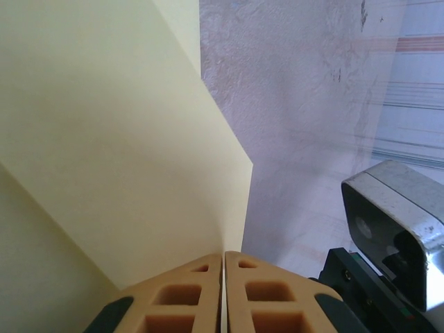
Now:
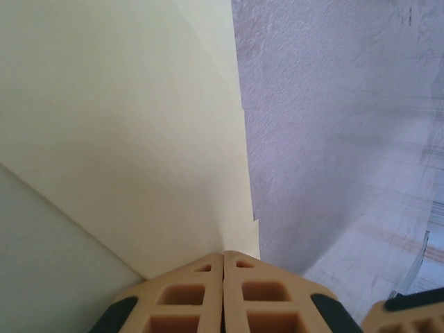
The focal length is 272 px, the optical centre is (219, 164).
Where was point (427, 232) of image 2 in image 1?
[350, 251]
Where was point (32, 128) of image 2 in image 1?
[59, 160]
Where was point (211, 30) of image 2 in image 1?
[197, 84]
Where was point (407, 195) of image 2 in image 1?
[335, 219]
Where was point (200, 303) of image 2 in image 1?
on the gripper
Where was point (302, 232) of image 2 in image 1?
[252, 250]
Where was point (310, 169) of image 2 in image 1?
[261, 196]
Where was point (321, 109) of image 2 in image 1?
[272, 146]
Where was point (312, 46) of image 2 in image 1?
[268, 96]
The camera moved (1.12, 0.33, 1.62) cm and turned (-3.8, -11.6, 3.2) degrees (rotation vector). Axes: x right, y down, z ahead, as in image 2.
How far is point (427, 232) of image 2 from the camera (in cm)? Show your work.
In image 1: (350, 251)
Lens distortion: small
Corrected for the turn = (350, 251) rotated by (3.8, 11.6, -3.2) degrees = (428, 232)
Parallax in x = 428 − 427 = 1 px, too small to triangulate
Estimated depth ≈ 55.7 cm
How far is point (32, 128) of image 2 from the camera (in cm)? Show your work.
In image 1: (59, 160)
Lens distortion: small
Corrected for the turn = (59, 160) rotated by (3.8, 11.6, -3.2) degrees = (125, 150)
Parallax in x = 125 − 32 = 93 px
Pixels from centre = 125 − 219 = -94 px
Depth = (focal length × move right − pixels from centre × move ahead) ÷ parallax = (272 × 1.12 − (-94) × 1.62) ÷ 93 = (304.64 − (-152.28)) ÷ 93 = 456.92 ÷ 93 = 4.9 cm
